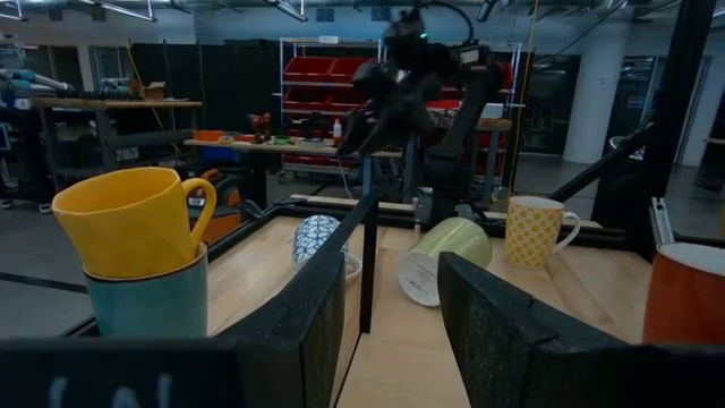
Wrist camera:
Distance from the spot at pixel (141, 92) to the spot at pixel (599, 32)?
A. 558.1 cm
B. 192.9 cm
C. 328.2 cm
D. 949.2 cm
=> A.
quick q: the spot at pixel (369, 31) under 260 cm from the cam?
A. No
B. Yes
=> A.
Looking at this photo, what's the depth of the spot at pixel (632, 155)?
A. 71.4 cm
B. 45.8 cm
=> A.
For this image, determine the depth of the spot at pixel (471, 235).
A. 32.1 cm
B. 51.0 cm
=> B.
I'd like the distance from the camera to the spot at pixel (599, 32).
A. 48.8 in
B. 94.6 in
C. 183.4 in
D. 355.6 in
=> C.
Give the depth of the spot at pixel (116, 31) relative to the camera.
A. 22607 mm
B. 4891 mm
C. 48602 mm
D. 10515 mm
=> B.
